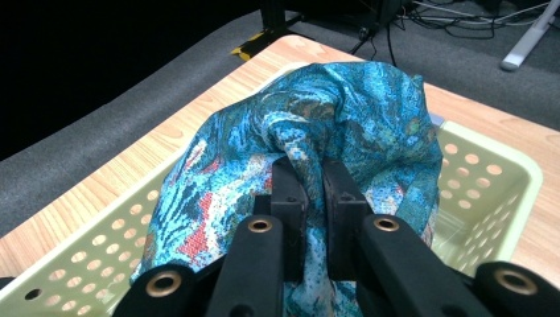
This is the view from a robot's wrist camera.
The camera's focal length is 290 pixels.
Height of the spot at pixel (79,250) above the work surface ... 7.3 cm
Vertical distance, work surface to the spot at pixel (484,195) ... 4.4 cm
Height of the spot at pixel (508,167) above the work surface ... 7.7 cm
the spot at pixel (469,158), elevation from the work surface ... 6.8 cm
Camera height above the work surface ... 24.6 cm
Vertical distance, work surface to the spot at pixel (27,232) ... 0.0 cm
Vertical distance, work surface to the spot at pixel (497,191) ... 5.4 cm
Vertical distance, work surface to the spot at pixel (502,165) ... 7.6 cm
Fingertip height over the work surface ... 15.2 cm
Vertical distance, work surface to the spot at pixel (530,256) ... 0.0 cm
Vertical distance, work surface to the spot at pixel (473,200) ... 3.5 cm
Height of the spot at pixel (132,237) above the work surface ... 4.9 cm
